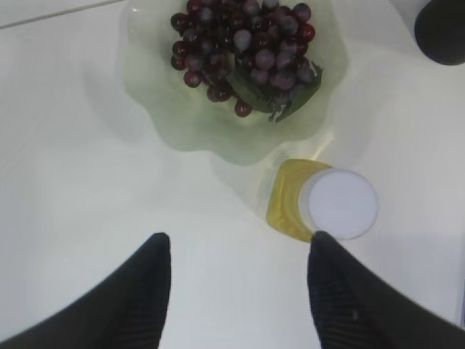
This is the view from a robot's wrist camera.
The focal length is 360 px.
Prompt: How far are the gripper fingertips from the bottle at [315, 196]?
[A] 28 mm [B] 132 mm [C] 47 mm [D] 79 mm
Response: D

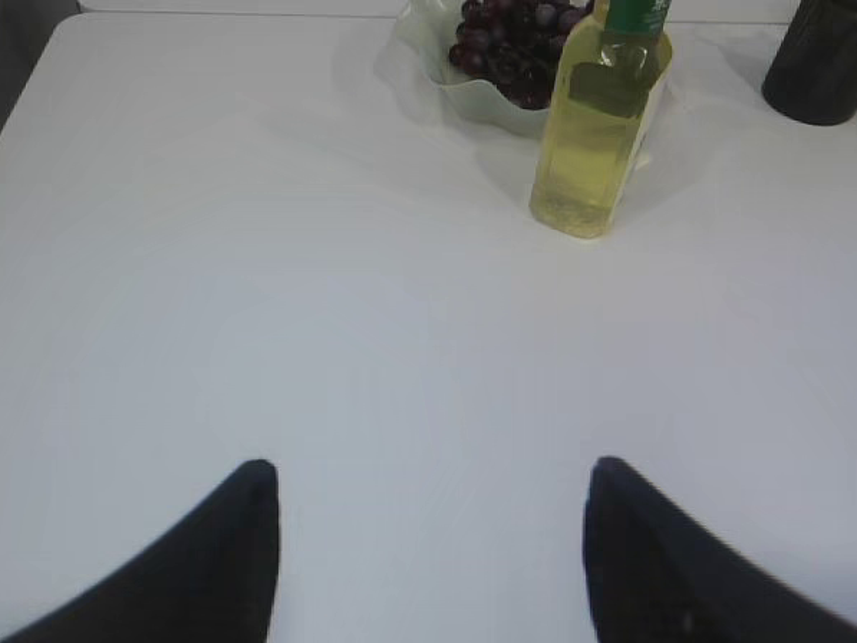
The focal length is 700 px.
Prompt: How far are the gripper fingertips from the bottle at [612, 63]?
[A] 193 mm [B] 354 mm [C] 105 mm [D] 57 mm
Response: B

